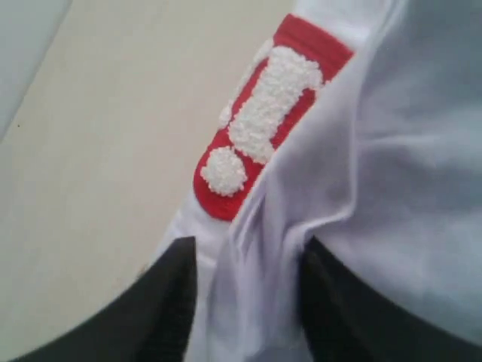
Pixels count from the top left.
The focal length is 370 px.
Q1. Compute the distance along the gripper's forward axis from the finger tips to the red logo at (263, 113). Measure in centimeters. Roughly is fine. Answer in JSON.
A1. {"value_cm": 5}

